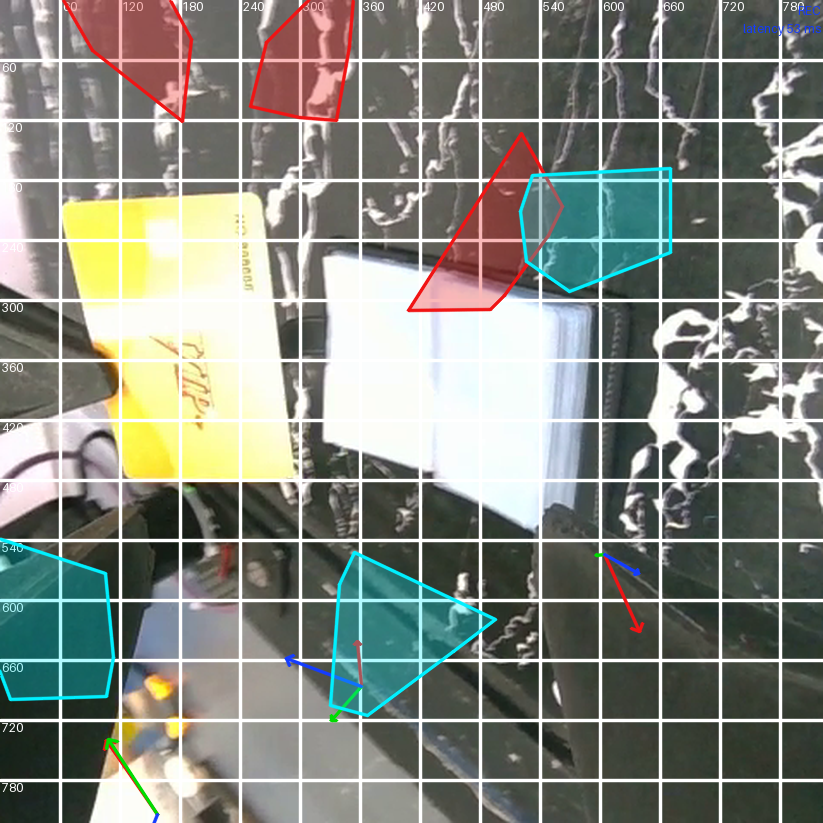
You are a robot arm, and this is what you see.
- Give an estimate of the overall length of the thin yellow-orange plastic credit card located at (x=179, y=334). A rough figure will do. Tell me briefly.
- About 8 cm, I think.
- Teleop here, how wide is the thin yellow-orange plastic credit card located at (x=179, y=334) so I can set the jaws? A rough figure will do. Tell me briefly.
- 5 cm, roughly.
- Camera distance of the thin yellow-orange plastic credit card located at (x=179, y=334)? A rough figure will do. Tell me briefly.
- Its depth is about 21 cm.
